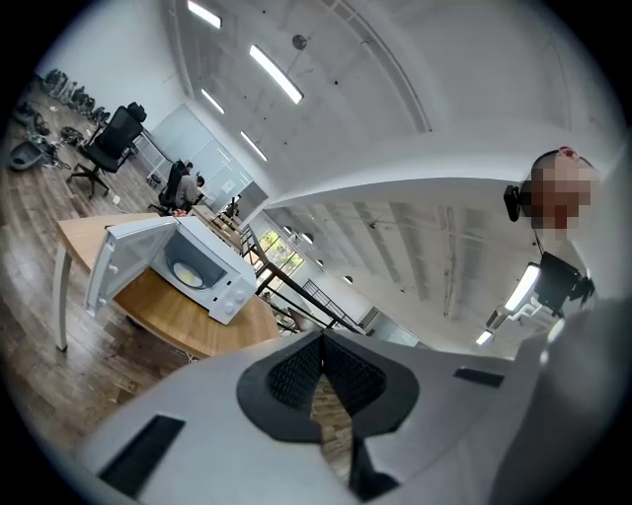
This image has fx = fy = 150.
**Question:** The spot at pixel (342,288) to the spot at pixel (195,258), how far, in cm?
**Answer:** ~667.4 cm

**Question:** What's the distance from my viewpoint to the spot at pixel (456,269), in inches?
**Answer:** ~102.0 in

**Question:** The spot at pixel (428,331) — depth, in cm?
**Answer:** ~452.6 cm

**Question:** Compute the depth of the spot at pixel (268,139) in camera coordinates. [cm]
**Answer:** ~413.7 cm

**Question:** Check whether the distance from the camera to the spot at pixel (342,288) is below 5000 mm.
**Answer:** no

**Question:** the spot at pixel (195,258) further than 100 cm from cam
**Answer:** no

